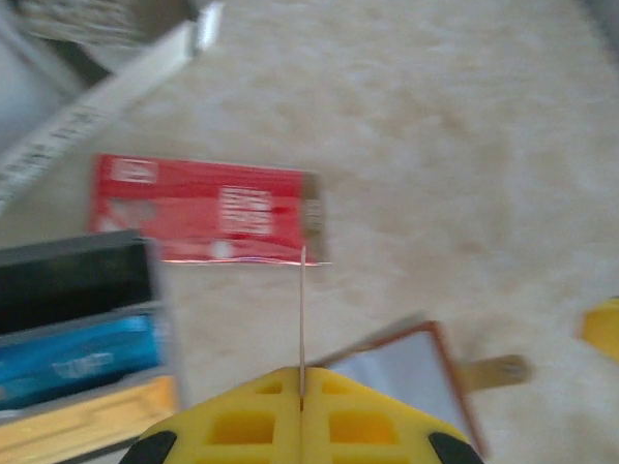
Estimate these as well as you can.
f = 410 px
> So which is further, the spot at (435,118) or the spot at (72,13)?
The spot at (435,118).
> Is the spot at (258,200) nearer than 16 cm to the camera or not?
No.
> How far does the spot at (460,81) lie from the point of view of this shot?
About 44.0 cm.
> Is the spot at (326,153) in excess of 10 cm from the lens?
Yes.
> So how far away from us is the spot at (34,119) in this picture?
About 23.3 cm.
